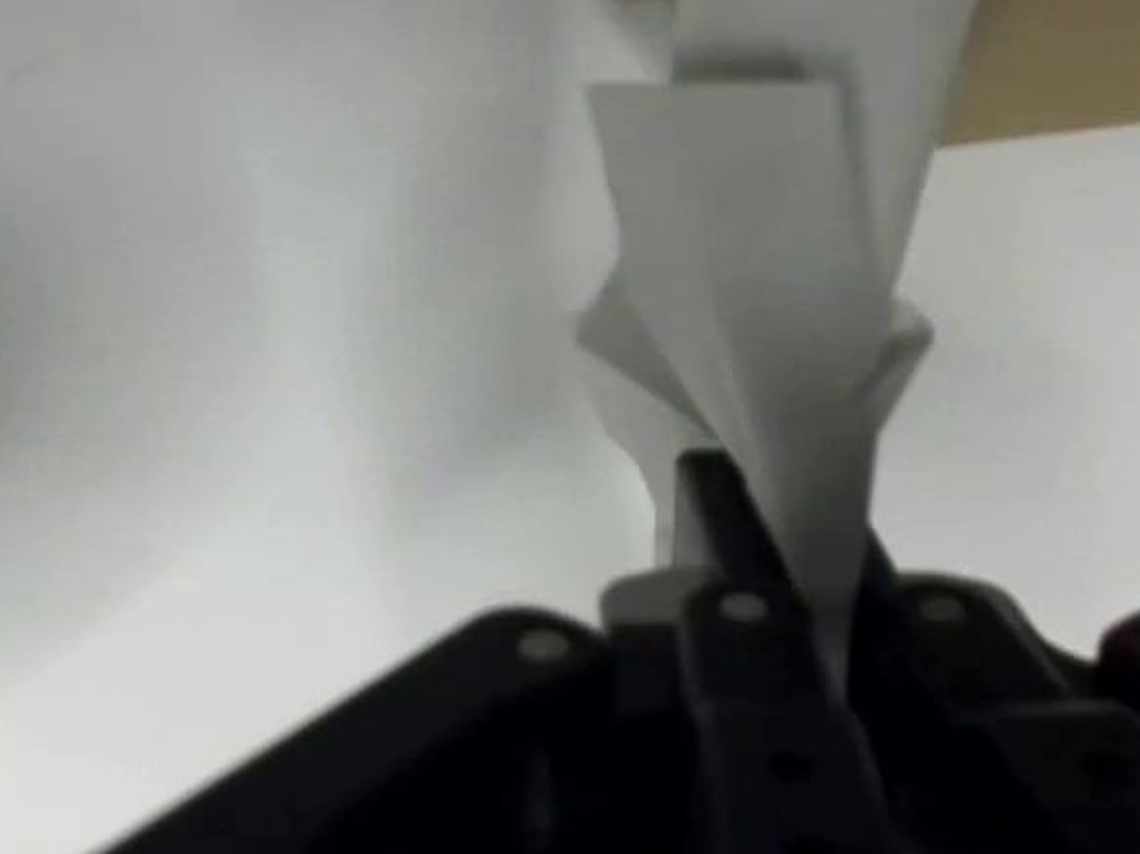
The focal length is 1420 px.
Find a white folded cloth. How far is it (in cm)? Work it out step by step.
Pixel: (764, 235)
Edges: (606, 179), (911, 228)
Size in the image = sqrt((911 - 606)^2 + (228 - 179)^2) = 309 px
Actual size: about 3.5 cm
Distance from the camera = focal length * actual size / size in the image = 1420 * 3.5 / 309 = 16.1 cm
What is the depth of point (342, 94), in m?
0.251
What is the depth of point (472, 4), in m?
0.248
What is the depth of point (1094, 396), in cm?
28.3
